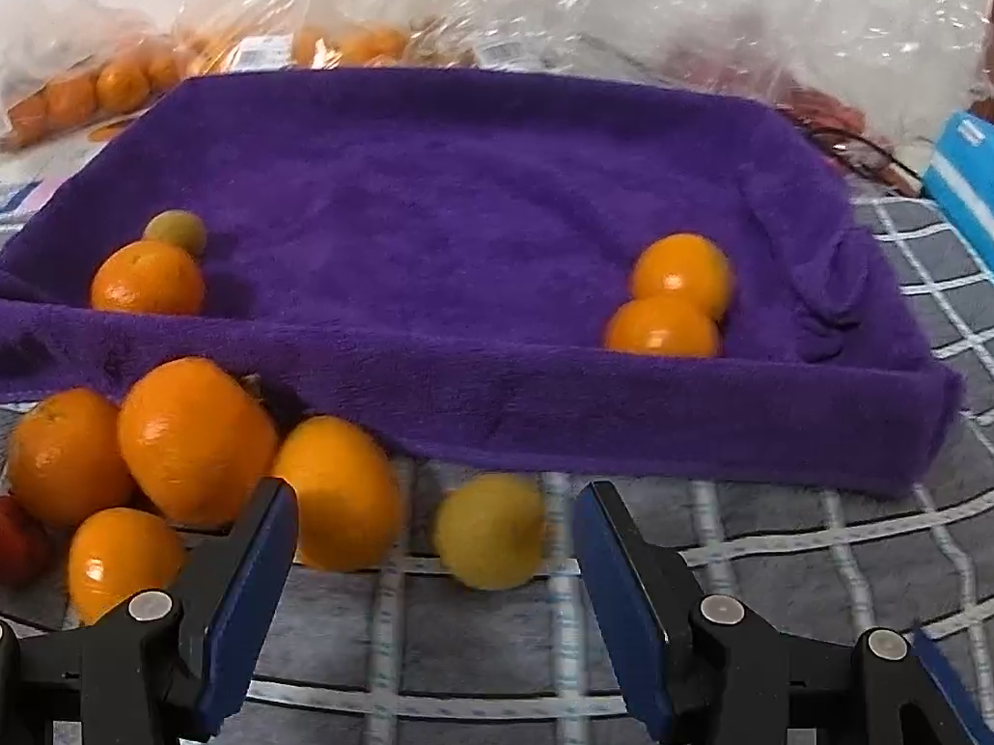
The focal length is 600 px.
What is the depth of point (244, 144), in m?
0.286
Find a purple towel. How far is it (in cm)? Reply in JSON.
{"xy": [426, 186], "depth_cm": 26.1}
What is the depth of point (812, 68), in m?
0.323
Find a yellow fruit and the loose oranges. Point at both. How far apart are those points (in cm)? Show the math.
Yellow fruit: pixel (490, 543), depth ≈ 12.7 cm
Loose oranges: pixel (194, 447), depth ≈ 12.5 cm
Offset in the image plane ≈ 7.0 cm
Depth offset = 12.7 - 12.5 = 0.2 cm
Distance = √(offset in the image plane² + depth offset²) = √(7.0² + 0.2²) = 7.0 cm
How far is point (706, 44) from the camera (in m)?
0.277
